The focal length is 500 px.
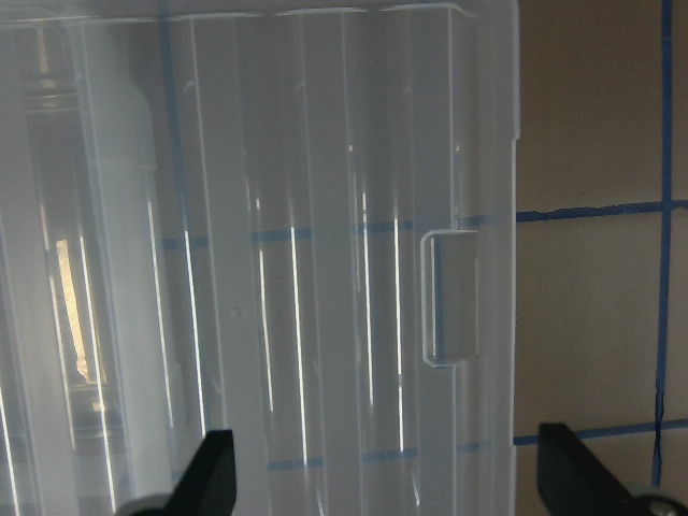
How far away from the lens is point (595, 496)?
11.2 centimetres

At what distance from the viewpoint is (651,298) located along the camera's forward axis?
51.7 centimetres

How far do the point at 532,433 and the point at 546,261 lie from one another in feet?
0.608

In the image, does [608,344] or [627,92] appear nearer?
[627,92]

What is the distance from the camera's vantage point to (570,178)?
0.492m

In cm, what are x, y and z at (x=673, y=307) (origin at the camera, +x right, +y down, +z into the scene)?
(34.2, 5.2, 52.0)

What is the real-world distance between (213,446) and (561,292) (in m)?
0.453

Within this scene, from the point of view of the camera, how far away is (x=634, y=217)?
502 mm

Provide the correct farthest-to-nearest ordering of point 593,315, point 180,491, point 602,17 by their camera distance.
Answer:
1. point 593,315
2. point 602,17
3. point 180,491

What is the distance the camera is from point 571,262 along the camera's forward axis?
50.5 centimetres

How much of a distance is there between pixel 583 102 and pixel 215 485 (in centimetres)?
48.8

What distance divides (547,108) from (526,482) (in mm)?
391

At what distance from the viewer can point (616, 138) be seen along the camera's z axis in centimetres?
48.9

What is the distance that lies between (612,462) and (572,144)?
1.134ft

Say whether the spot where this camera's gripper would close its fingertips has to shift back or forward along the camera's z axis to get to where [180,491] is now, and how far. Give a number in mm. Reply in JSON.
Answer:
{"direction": "back", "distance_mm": 49}

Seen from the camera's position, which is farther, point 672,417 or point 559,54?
point 672,417

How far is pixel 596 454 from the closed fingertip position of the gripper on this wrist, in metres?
0.485

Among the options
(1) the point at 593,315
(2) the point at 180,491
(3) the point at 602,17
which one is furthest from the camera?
(1) the point at 593,315

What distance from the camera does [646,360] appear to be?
52.7 centimetres

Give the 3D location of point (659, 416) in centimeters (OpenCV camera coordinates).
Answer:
(33.9, 17.2, 53.8)

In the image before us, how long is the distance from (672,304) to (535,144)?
22.6cm

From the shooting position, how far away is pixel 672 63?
0.481m

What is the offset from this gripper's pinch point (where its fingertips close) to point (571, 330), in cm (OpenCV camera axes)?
(22.1, 1.7, 35.6)

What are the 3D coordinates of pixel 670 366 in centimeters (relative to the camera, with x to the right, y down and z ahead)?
(34.5, 11.5, 53.0)

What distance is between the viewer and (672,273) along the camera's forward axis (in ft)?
1.687

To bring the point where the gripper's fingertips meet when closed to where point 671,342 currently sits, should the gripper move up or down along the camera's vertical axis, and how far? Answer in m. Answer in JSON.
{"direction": "down", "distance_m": 0.032}

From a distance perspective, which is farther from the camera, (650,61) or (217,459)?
(650,61)
